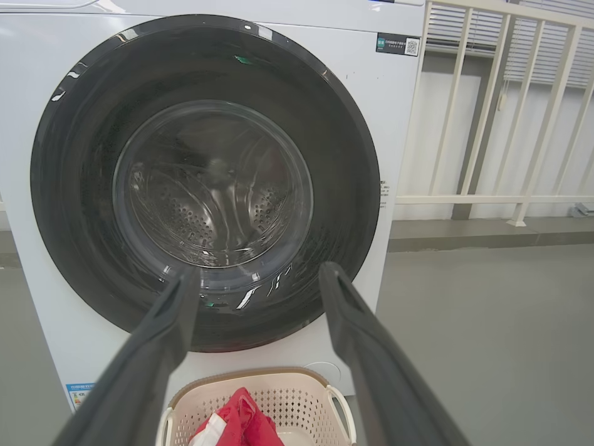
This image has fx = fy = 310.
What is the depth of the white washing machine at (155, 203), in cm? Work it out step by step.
Real size ≈ 57.1 cm
Edges: (5, 203), (393, 203)
Apparent size = 393 - 5 = 388 px
Distance = focal length × real size / apparent size = 310 × 57.1 / 388 = 45.6 cm
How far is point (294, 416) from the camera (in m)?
0.576
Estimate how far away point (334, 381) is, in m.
0.608
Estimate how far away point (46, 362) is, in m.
0.733
